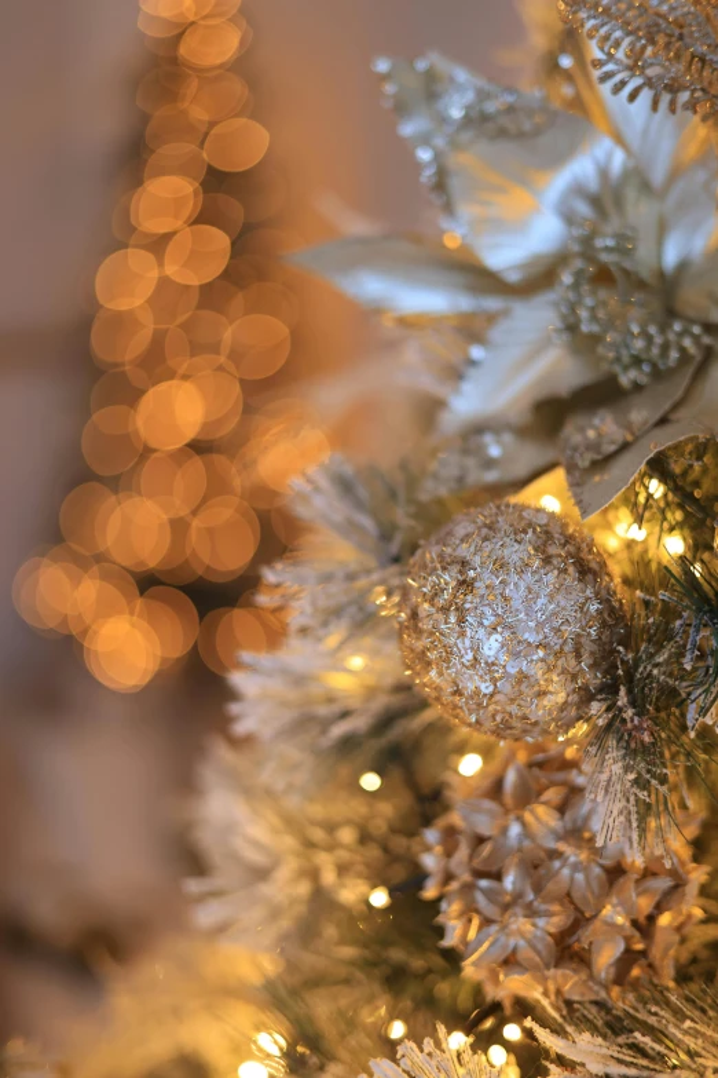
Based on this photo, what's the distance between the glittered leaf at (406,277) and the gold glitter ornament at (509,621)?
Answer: Around 0.180 metres.
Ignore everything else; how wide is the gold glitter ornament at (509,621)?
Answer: Probably around 0.076 metres.
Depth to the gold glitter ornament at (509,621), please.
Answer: That's 0.388 metres.
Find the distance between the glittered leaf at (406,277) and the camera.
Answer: About 0.503 metres.
